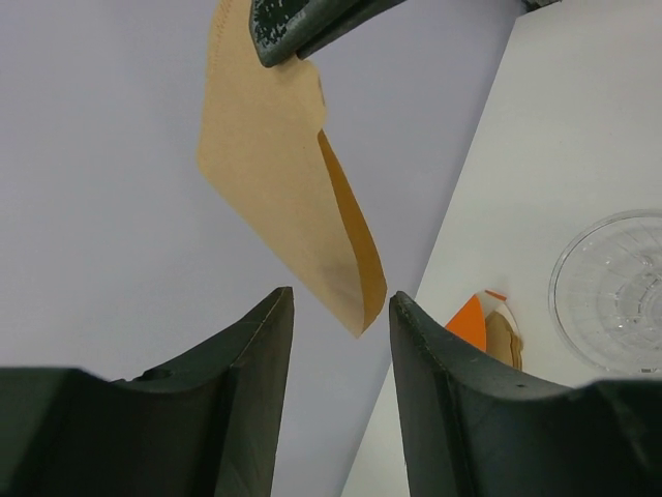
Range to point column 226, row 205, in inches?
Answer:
23 inches
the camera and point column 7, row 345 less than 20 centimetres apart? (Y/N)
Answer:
N
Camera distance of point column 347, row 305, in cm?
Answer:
15 centimetres
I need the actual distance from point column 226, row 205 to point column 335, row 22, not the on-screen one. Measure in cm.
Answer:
52 centimetres
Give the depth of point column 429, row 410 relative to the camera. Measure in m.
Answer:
0.08 metres
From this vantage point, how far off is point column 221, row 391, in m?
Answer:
0.07 metres
